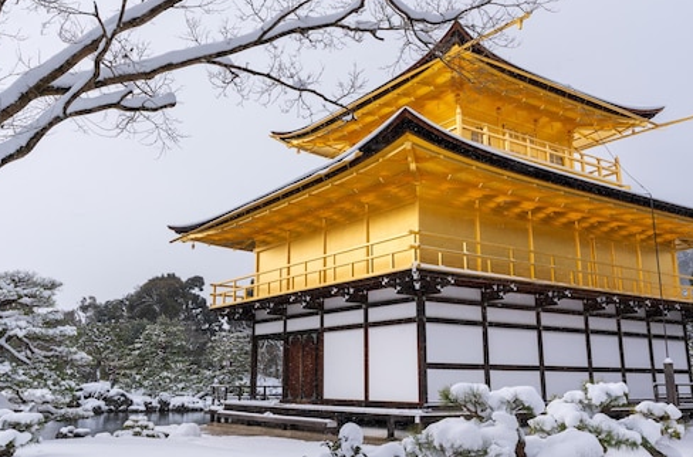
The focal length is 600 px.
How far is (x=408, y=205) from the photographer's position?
14344mm

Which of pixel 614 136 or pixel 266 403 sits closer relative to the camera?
pixel 266 403

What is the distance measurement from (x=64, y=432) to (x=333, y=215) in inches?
414

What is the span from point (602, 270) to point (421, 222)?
6.52 meters

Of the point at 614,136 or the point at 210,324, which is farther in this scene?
the point at 210,324

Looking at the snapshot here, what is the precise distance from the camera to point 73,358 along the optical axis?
58.6 ft

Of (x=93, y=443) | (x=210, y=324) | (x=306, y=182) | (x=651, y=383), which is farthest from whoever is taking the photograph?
(x=210, y=324)

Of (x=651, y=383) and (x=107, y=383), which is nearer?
(x=651, y=383)

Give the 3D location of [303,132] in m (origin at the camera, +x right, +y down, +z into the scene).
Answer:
(-1.44, -3.19, 19.76)

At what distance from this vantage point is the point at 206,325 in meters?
52.6

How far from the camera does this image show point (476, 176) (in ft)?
44.1

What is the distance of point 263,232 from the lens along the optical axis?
1879cm

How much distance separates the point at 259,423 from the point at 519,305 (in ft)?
27.3

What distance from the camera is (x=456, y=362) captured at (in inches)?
513

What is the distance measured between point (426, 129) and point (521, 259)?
541 cm

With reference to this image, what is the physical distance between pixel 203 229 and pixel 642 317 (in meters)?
13.3

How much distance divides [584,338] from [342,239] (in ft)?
22.2

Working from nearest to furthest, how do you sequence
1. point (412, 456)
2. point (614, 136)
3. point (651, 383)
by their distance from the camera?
point (412, 456)
point (651, 383)
point (614, 136)

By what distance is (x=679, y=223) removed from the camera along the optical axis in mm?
17324

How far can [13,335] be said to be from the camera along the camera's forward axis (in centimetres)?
1739

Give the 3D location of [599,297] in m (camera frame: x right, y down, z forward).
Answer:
(6.33, 1.71, 15.13)

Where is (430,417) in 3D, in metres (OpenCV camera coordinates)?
(1.67, 3.74, 12.00)

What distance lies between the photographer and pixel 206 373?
110 feet
